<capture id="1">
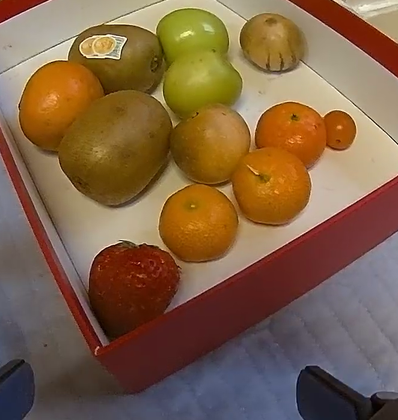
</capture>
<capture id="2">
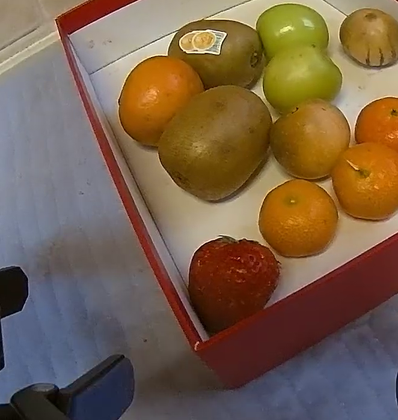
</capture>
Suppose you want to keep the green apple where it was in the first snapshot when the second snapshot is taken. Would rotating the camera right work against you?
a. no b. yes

a.

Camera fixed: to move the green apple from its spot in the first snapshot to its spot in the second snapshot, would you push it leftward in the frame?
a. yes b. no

b.

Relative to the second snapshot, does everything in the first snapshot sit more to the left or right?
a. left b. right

a.

